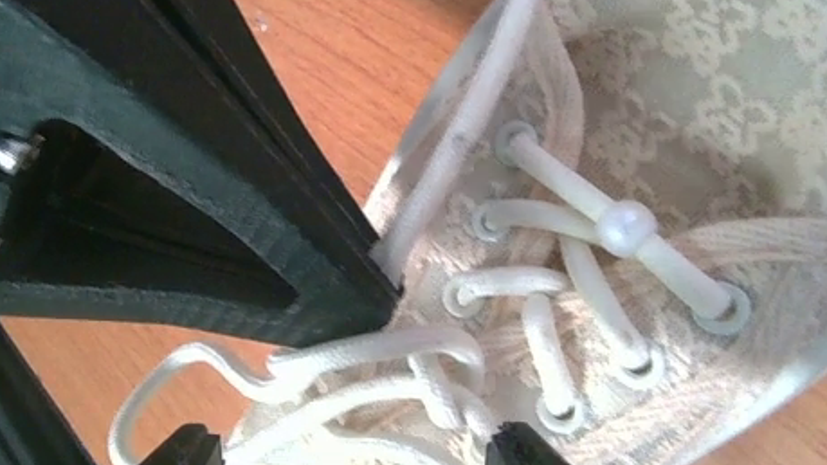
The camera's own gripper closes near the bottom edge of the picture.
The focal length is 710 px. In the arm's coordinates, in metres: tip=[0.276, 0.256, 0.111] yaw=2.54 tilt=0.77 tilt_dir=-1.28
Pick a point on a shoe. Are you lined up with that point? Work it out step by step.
Shoe: at (714, 67)
Where the gripper would land, going straight down: (465, 408)
Error right in the image ≈ 0.033 m
Error up in the image ≈ 0.060 m
Image right, in the arm's axes = (cos(yaw), sin(yaw)) = (cos(2.54), sin(2.54)) = (-0.824, 0.566)
Image up, in the arm's axes = (-sin(yaw), cos(yaw)) = (-0.566, -0.824)
Move = error right · image right + error up · image up = 0.033 · (-0.824, 0.566) + 0.060 · (-0.566, -0.824) = (-0.061, -0.031) m
Target = tip + move = (0.276, 0.256) + (-0.061, -0.031) = (0.215, 0.225) m
Distance to move = √((-0.061)² + (-0.031)²) = 0.068 m
Lined up (within 0.02 m)? 0.068 ≥ 0.02, so no
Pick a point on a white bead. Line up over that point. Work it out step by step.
White bead: at (626, 224)
Where the gripper would land, going straight down: (465, 408)
Error right in the image ≈ 0.023 m
Error up in the image ≈ 0.032 m
Image right, in the arm's axes = (cos(yaw), sin(yaw)) = (cos(2.54), sin(2.54)) = (-0.824, 0.566)
Image up, in the arm's axes = (-sin(yaw), cos(yaw)) = (-0.566, -0.824)
Move = error right · image right + error up · image up = 0.023 · (-0.824, 0.566) + 0.032 · (-0.566, -0.824) = (-0.037, -0.013) m
Target = tip + move = (0.276, 0.256) + (-0.037, -0.013) = (0.239, 0.243) m
Distance to move = √((-0.037)² + (-0.013)²) = 0.039 m
Lined up before the move (within 0.02 m)? 0.039 ≥ 0.02, so no
